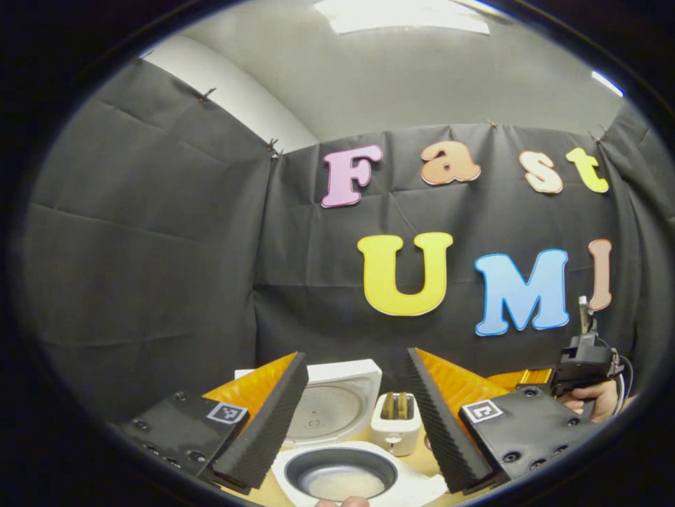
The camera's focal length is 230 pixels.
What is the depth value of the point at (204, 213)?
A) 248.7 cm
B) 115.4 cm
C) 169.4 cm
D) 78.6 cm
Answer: D)
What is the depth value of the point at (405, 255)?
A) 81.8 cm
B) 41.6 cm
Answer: A)
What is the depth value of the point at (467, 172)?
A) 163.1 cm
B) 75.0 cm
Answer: B)
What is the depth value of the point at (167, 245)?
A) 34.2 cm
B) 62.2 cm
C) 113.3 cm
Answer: B)
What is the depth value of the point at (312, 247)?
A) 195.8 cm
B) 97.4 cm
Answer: B)
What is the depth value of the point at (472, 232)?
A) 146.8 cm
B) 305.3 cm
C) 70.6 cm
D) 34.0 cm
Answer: C)
